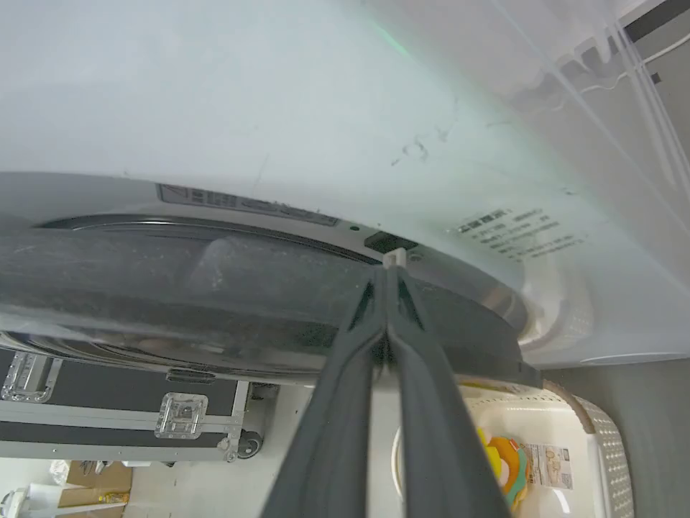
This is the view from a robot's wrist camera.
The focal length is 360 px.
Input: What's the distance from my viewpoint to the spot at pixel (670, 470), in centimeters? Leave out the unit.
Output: 38.2
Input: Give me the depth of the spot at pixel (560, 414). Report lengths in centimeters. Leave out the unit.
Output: 49.7
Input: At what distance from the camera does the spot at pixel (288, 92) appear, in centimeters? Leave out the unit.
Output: 8.0
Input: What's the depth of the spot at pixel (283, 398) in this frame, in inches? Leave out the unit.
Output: 48.0
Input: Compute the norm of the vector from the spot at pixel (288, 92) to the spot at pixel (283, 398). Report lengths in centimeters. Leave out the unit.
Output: 126.5
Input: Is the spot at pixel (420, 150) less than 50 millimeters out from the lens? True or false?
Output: False.
